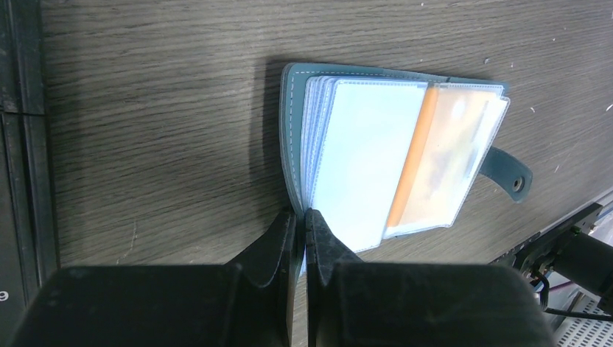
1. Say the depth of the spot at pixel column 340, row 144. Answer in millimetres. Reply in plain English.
Measured from the camera, the spot at pixel column 340, row 144 is 144 mm away.
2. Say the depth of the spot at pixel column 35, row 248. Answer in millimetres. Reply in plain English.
Measured from the camera, the spot at pixel column 35, row 248 is 87 mm away.
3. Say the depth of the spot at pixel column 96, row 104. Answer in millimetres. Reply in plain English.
Measured from the camera, the spot at pixel column 96, row 104 is 98 mm away.
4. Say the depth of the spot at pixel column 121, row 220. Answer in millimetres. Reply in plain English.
Measured from the camera, the spot at pixel column 121, row 220 is 118 mm away.
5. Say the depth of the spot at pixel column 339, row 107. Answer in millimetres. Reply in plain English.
Measured from the camera, the spot at pixel column 339, row 107 is 135 mm away.
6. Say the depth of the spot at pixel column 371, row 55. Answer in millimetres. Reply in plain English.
Measured from the camera, the spot at pixel column 371, row 55 is 145 mm away.
